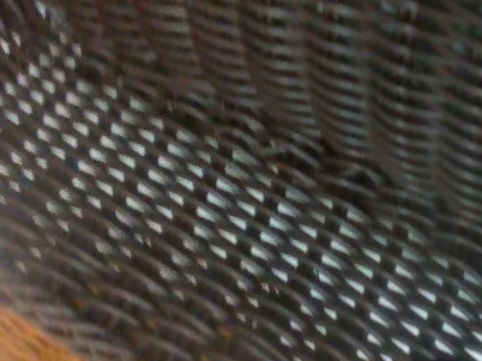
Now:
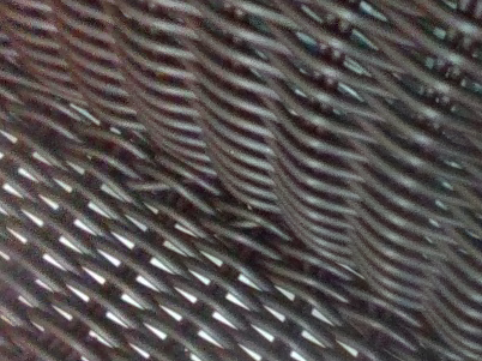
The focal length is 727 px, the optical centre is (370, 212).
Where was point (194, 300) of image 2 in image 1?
[315, 235]
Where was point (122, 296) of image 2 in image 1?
[261, 236]
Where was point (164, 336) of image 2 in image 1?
[299, 263]
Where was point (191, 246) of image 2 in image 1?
[307, 193]
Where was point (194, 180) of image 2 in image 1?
[304, 141]
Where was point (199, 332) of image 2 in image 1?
[325, 256]
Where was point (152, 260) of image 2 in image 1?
[279, 207]
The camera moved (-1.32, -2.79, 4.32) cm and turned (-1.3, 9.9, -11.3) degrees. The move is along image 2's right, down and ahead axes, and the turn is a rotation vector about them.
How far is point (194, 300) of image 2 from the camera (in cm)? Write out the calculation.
Match in image 1: (315, 235)
Lens distortion: small
With the camera's turn undone = (315, 235) rotated by (1.3, -9.9, 11.3) degrees = (185, 195)
Parallax in y = 195 - 300 = -105 px
Pixels from centre = 195 - 212 = -17 px
Depth = (focal length * move down - pixels from centre * move ahead) / parallax = (727 * (-2.79) - (-17) * 4.32) / (-105) = (-2028.33 - (-73.44)) / (-105) = -1954.89 / (-105) = 18.6 cm
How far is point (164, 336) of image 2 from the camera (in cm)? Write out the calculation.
Match in image 1: (299, 263)
Lens distortion: small
With the camera's turn undone = (299, 263) rotated by (1.3, -9.9, 11.3) degrees = (162, 220)
Parallax in y = 220 - 336 = -116 px
Pixels from centre = 220 - 212 = 8 px
Depth = (focal length * move down - pixels from centre * move ahead) / parallax = (727 * (-2.79) - 8 * 4.32) / (-116) = (-2028.33 - 34.56) / (-116) = -2062.89 / (-116) = 17.8 cm
